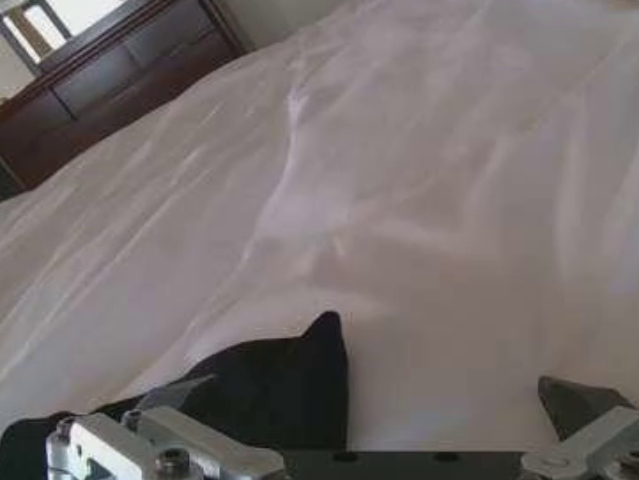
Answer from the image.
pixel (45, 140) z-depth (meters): 2.90
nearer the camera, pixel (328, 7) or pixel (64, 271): pixel (64, 271)
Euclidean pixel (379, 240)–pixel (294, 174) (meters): 0.15
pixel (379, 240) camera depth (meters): 0.30
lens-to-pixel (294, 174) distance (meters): 0.44
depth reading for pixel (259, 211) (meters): 0.44
